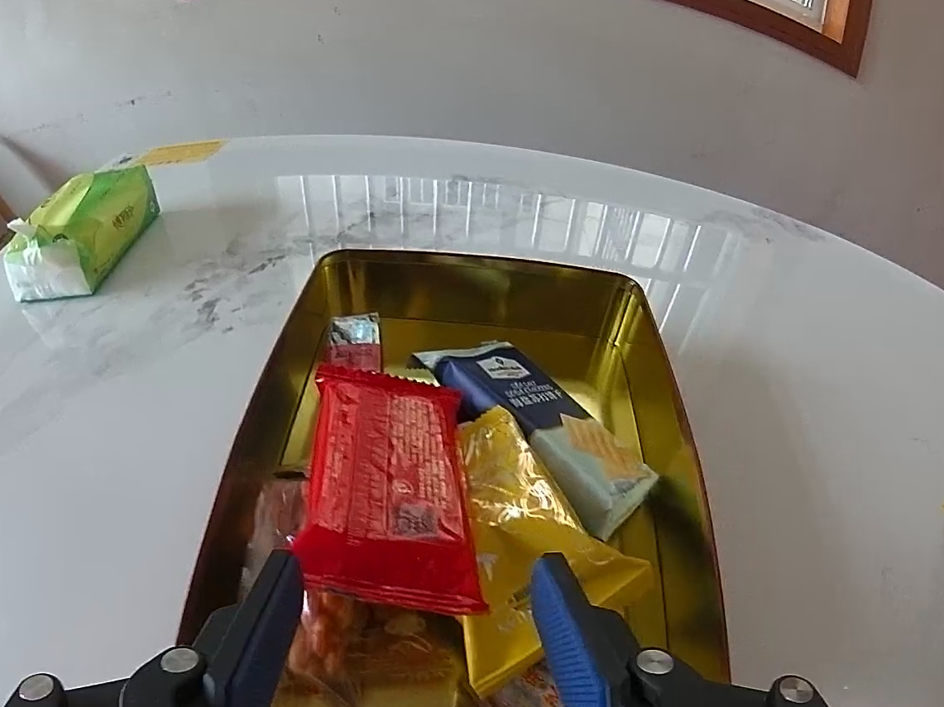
**Question:** Toward which side of the frame must the yellow foil pack located at (527, 514) be moved to get to the gold tin located at (684, 448)? Select left or right.
[A] left
[B] right
**Answer:** B

**Question:** Direction check: does moving the gold tin located at (684, 448) to the red snack pack located at (387, 498) mean going left or right in the image?
[A] right
[B] left
**Answer:** B

**Question:** When the green tissue pack located at (85, 233) is moved over to the red snack pack located at (387, 498), does it end up farther from the camera or closer to it?
[A] farther
[B] closer
**Answer:** B

**Question:** State whether the yellow foil pack located at (527, 514) lies to the right or left of the green tissue pack located at (85, 233) as seen in the image.
[A] left
[B] right
**Answer:** B

**Question:** With the red snack pack located at (387, 498) as the goal, is the required motion of the navy-and-pale-blue biscuit pack located at (543, 423) to the left or to the right in the image?
[A] right
[B] left
**Answer:** B

**Question:** Vertically in the image, from the green tissue pack located at (85, 233) to the yellow foil pack located at (527, 514): up or down?
[A] up
[B] down
**Answer:** B

**Question:** What is the depth of the green tissue pack located at (85, 233) relative to the yellow foil pack located at (527, 514), as seen from the camera: closer or farther?
[A] farther
[B] closer
**Answer:** A

**Question:** Should the green tissue pack located at (85, 233) go down or up in the frame in order to reach the navy-and-pale-blue biscuit pack located at (543, 423)?
[A] up
[B] down
**Answer:** B

